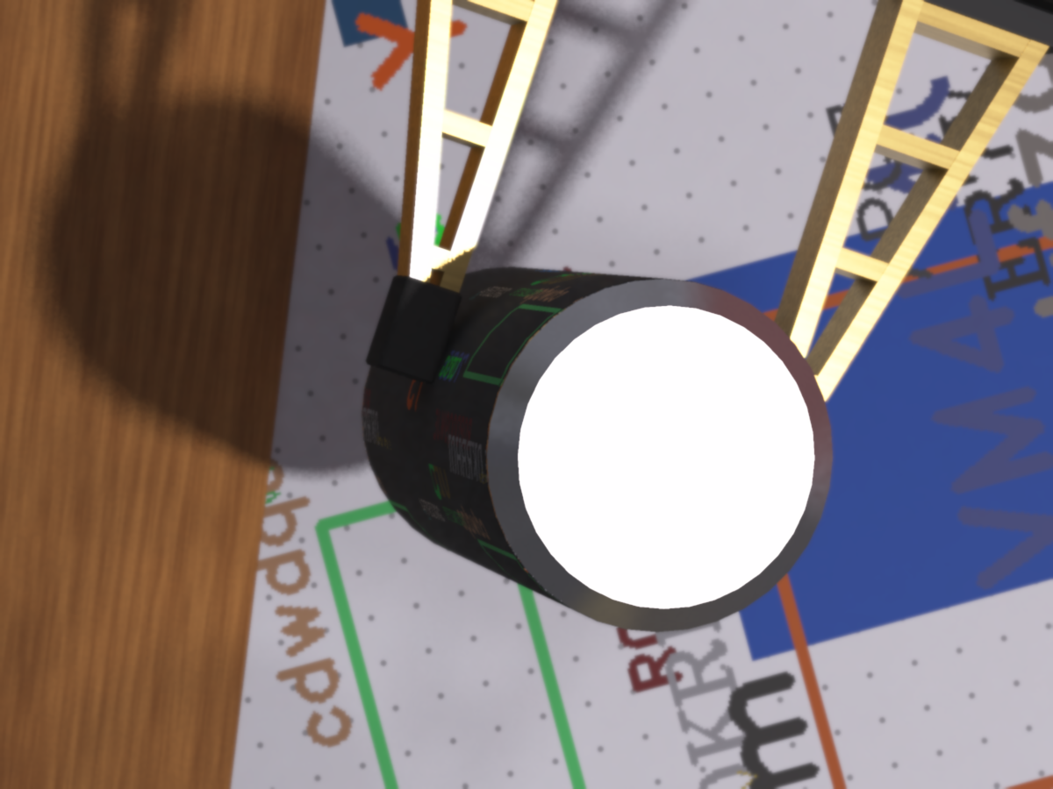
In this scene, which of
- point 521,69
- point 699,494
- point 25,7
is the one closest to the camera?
point 699,494

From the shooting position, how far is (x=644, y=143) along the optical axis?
35.17 inches

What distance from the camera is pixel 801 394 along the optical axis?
2.067 ft

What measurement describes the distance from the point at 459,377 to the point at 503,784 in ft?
0.78

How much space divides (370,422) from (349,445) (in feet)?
0.49

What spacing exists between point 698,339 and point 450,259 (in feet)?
0.22

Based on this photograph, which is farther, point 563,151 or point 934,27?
point 563,151

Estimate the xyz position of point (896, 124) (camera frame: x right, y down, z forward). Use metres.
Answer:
(0.079, -0.057, 0.895)

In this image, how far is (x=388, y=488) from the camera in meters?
0.74

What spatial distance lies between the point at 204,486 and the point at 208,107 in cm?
8.0

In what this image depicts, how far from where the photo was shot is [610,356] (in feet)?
2.05

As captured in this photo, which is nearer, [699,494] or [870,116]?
[699,494]

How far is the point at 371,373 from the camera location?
745 millimetres

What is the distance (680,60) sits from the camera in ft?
2.94

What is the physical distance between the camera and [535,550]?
0.62 m

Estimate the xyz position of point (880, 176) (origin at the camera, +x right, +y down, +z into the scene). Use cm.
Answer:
(7.5, -4.6, 89.4)

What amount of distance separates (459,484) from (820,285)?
7.7 centimetres

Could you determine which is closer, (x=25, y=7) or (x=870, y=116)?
(x=870, y=116)

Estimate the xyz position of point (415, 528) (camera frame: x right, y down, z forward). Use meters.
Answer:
(-0.020, 0.024, 0.744)

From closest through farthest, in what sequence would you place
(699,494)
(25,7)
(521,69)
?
(699,494), (521,69), (25,7)

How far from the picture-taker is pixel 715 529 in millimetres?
628

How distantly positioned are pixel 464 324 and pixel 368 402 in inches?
2.42

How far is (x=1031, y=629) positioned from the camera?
0.89 meters
